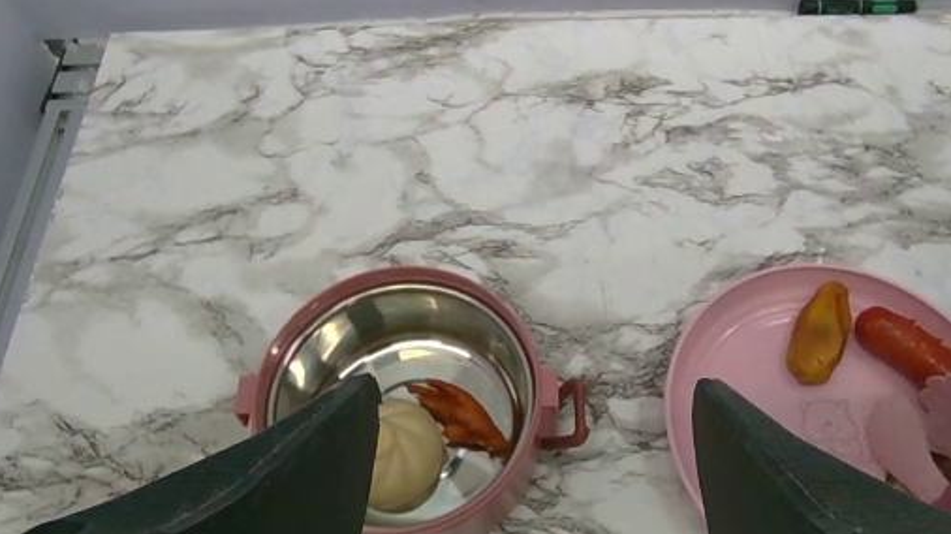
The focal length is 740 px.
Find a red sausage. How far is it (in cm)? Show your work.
Location: (919, 360)
Edge pixels: (918, 385), (946, 343)
Size in the image = sqrt((946 - 918)^2 + (385 - 343)^2) = 50 px
Physical size ≈ 3.0 cm
Distance from the camera = focal length * physical size / size in the image = 740 * 3.0 / 50 = 44.4 cm
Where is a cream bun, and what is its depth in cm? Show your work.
Location: (408, 454)
Edge pixels: (405, 512), (417, 400)
Size in the image = sqrt((417 - 405)^2 + (512 - 400)^2) = 113 px
Physical size ≈ 6.0 cm
Distance from the camera = focal length * physical size / size in the image = 740 * 6.0 / 113 = 39.3 cm
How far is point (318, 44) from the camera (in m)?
0.578
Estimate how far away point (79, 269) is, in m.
0.473
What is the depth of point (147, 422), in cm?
42.5
